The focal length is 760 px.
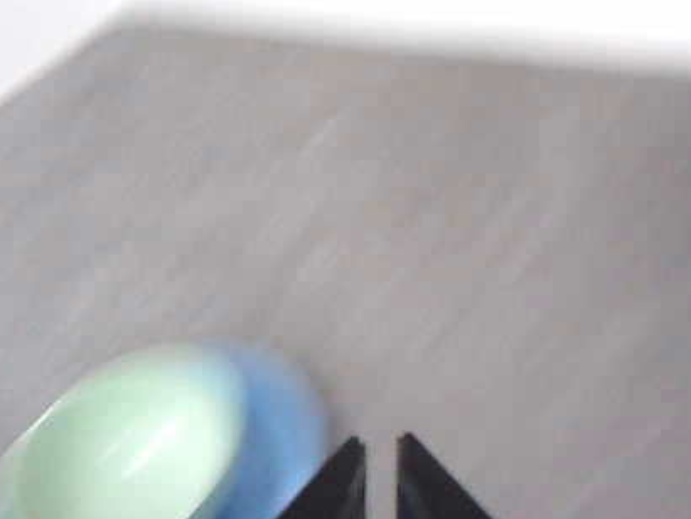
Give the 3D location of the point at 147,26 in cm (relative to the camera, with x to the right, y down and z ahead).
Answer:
(-25.5, -30.2, 100.6)

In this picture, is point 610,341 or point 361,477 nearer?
point 361,477

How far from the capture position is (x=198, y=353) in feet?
1.88

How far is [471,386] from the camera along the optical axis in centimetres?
50.1

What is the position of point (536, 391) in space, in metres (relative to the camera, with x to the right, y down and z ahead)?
(0.124, 0.086, 0.487)

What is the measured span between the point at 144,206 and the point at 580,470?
0.46m

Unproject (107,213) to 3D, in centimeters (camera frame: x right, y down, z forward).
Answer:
(-22.3, -4.3, 72.5)

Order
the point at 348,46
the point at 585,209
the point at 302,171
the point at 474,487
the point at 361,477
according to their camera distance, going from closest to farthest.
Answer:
the point at 361,477
the point at 474,487
the point at 585,209
the point at 302,171
the point at 348,46

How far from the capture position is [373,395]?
1.675 ft

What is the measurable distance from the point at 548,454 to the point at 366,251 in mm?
232

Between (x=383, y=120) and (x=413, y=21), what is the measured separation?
174mm

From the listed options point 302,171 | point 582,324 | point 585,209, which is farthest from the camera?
point 302,171

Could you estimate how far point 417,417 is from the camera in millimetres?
491

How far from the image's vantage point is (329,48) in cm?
87.5

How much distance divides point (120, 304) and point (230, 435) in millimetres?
210

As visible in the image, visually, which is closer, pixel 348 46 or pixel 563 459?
pixel 563 459

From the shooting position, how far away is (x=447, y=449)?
46.9 centimetres

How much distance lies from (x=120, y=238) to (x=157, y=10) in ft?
1.53

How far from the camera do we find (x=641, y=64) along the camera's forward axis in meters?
0.73

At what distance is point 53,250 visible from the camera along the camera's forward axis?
2.288 ft

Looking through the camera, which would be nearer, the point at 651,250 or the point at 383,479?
the point at 383,479

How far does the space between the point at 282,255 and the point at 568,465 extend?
29.5 cm

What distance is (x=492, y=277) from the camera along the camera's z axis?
570mm
